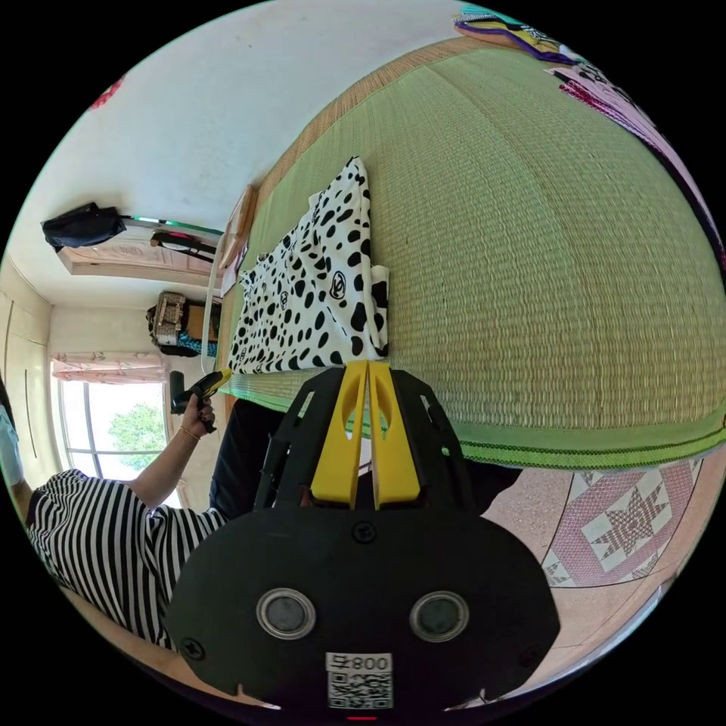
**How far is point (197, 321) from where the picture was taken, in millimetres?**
roughly 2032 mm

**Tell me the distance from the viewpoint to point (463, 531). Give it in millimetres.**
roughly 43 mm

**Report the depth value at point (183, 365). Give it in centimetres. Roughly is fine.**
roughly 235 cm

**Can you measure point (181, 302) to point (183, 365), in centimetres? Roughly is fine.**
roughly 104 cm

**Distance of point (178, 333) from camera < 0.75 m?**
no

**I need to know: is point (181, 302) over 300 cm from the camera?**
no

